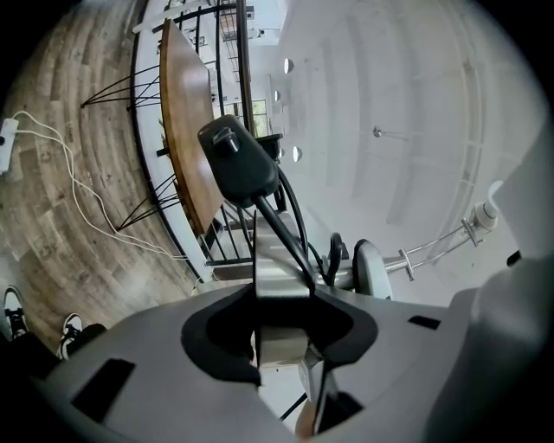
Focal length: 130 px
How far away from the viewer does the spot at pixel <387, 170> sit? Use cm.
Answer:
approx. 211.7 cm
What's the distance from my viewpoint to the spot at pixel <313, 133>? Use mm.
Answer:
approx. 4320 mm
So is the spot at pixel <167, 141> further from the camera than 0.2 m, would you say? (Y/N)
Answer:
Y
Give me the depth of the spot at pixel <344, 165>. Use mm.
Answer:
approx. 3390 mm
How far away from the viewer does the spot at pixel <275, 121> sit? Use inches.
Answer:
approx. 228.0 in
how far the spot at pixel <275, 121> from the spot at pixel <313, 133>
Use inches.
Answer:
approx. 109.1 in
